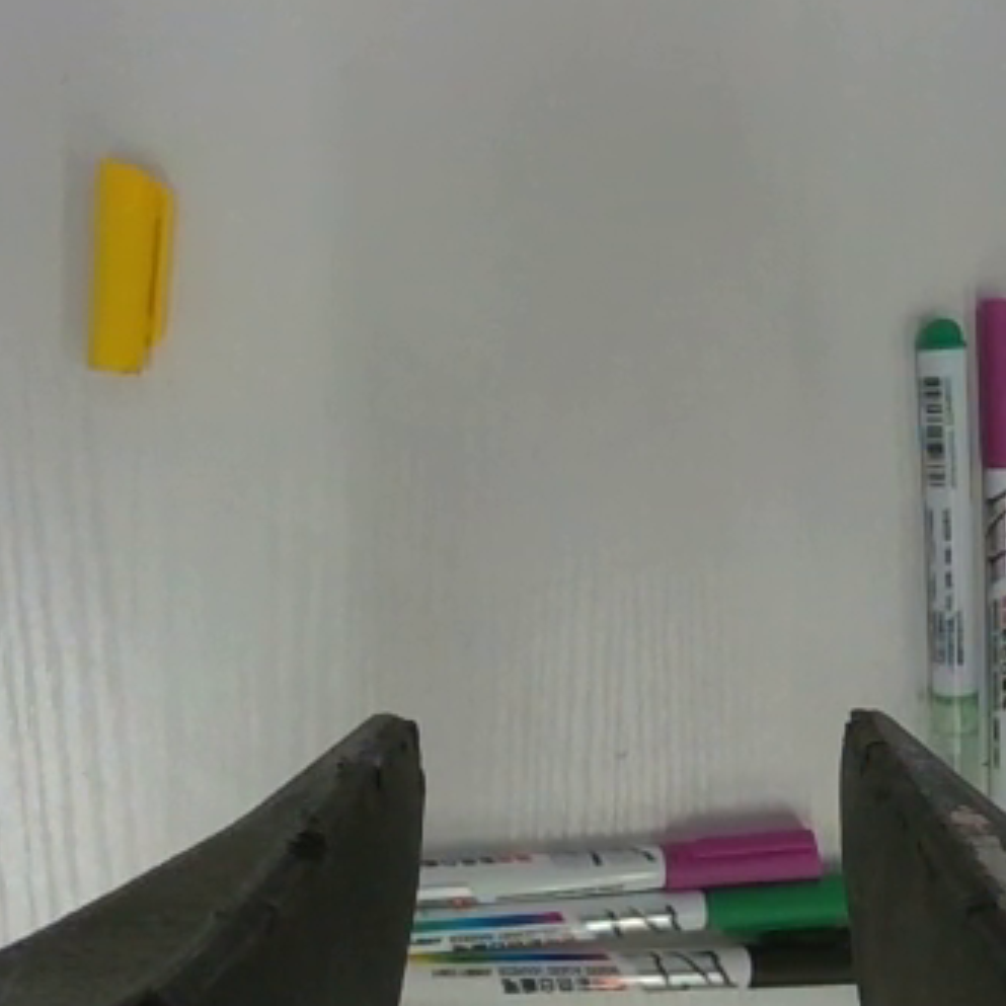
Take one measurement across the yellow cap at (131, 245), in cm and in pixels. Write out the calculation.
Physical size ≈ 4.1 cm
Endpoints: (125, 372), (136, 169)
Size in the image = √((136 − 125)² + (372 − 169)²) = 203 px
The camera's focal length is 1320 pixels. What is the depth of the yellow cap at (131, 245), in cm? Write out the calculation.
Depth = focal length × physical size / size in the image = 1320 × 4.1 / 203 = 26.7 cm
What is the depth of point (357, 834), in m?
0.112
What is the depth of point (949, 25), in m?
0.315
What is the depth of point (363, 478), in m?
0.290
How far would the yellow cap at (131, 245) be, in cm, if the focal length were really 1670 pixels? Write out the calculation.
Depth = focal length × physical size / size in the image = 1670 × 4.1 / 203 = 33.7 cm
